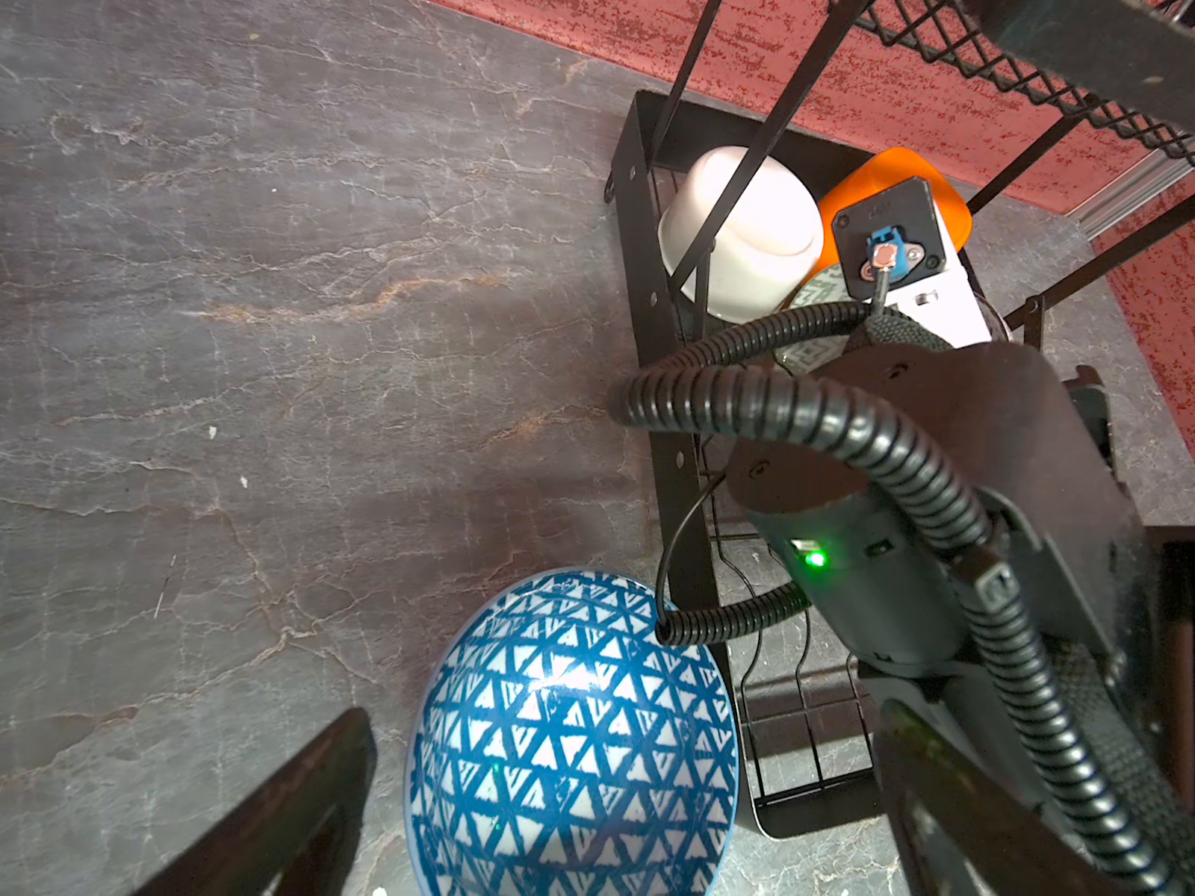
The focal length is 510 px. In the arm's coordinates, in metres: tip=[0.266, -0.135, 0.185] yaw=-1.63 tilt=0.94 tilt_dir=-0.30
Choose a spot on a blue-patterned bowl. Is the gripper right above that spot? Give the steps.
Blue-patterned bowl: at (572, 770)
Going straight down, the gripper lands at: (525, 718)
Gap right in the image ≈ 0.020 m
Gap up in the image ≈ -0.017 m
Image right, in the arm's axes = (cos(yaw), sin(yaw)) = (cos(-1.63), sin(-1.63)) = (-0.059, -0.998)
Image up, in the arm's axes = (-sin(yaw), cos(yaw)) = (0.998, -0.059)
Move = gap right × image right + gap up × image up = 0.020 × (-0.059, -0.998) + (-0.017) × (0.998, -0.059) = (-0.018, -0.019) m
Goal = tip + move = (0.266, -0.135) + (-0.018, -0.019) = (0.248, -0.154) m
Distance to move = √((-0.018)² + (-0.019)²) = 0.026 m
Lined up (within 0.02 m)? 0.026 ≥ 0.02, so no
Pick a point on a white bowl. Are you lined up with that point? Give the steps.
White bowl: at (771, 234)
Going straight down, the gripper lands at: (525, 718)
Gap right in the image ≈ 0.135 m
Gap up in the image ≈ 0.255 m
Image right, in the arm's axes = (cos(yaw), sin(yaw)) = (cos(-1.63), sin(-1.63)) = (-0.059, -0.998)
Image up, in the arm's axes = (-sin(yaw), cos(yaw)) = (0.998, -0.059)
Move = gap right × image right + gap up × image up = 0.135 × (-0.059, -0.998) + 0.255 × (0.998, -0.059) = (0.247, -0.150) m
Goal = tip + move = (0.266, -0.135) + (0.247, -0.150) = (0.513, -0.285) m
Distance to move = √(0.247² + (-0.150)²) = 0.289 m
Lined up (within 0.02 m)? 0.289 ≥ 0.02, so no
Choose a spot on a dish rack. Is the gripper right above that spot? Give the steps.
Dish rack: at (801, 704)
Going straight down, the gripper lands at: (525, 718)
Gap right in the image ≈ 0.172 m
Gap up in the image ≈ 0.002 m
Image right, in the arm's axes = (cos(yaw), sin(yaw)) = (cos(-1.63), sin(-1.63)) = (-0.059, -0.998)
Image up, in the arm's axes = (-sin(yaw), cos(yaw)) = (0.998, -0.059)
Move = gap right × image right + gap up × image up = 0.172 × (-0.059, -0.998) + 0.002 × (0.998, -0.059) = (-0.008, -0.172) m
Goal = tip + move = (0.266, -0.135) + (-0.008, -0.172) = (0.258, -0.307) m
Distance to move = √((-0.008)² + (-0.172)²) = 0.172 m
Lined up (within 0.02 m)? 0.172 ≥ 0.02, so no
